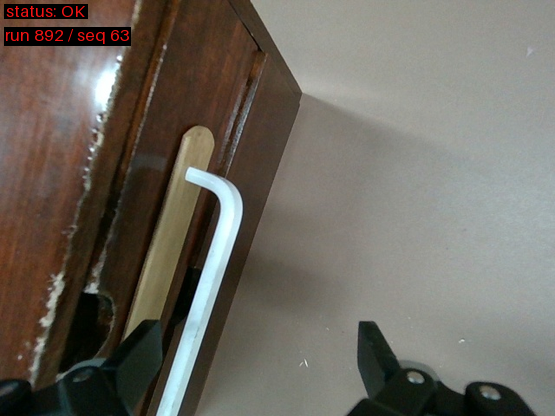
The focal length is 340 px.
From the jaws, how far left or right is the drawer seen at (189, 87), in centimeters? 3.1 centimeters to the left.
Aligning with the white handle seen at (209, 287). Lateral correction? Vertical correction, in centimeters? 2.5 centimeters to the left, 2.5 centimeters up.
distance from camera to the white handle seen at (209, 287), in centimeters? 16.6 centimeters.
